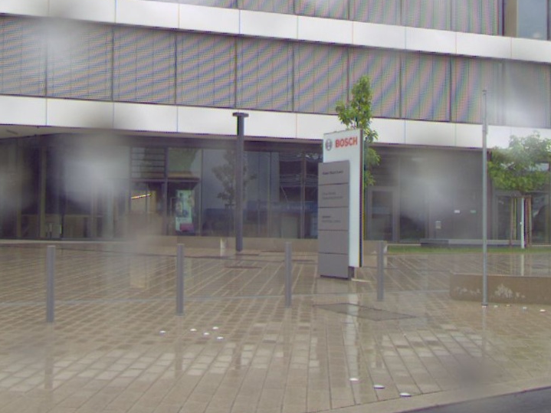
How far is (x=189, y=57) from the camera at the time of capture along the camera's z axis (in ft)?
105

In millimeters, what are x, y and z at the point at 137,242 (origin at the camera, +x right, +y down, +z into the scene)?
(-5367, 1353, 28879)

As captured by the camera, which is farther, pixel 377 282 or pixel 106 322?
pixel 377 282

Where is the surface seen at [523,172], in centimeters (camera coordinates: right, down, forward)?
(918, -123, 2904)

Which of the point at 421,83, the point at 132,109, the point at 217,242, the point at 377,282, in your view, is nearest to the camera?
the point at 377,282

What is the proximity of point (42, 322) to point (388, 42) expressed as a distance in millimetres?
28787

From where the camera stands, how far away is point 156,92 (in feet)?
103

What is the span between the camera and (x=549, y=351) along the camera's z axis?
7.82 metres

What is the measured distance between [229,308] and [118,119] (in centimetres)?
2178

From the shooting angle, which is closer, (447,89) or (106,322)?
(106,322)

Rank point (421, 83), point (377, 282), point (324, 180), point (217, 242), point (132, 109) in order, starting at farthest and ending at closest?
point (421, 83) > point (132, 109) > point (217, 242) > point (324, 180) > point (377, 282)

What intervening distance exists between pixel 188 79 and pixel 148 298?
870 inches

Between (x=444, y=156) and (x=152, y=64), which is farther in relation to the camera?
(x=444, y=156)

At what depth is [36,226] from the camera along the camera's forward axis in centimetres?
3241

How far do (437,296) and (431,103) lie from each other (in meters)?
25.7

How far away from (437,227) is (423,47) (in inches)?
328

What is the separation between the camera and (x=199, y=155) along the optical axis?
76.8 m

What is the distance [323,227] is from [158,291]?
515cm

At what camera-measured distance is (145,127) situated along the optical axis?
1254 inches

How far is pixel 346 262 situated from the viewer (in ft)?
51.2

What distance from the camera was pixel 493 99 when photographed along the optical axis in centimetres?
3782

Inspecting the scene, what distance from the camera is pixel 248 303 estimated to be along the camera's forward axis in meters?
10.8

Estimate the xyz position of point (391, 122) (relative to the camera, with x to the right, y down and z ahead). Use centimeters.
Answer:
(523, -368, 3518)
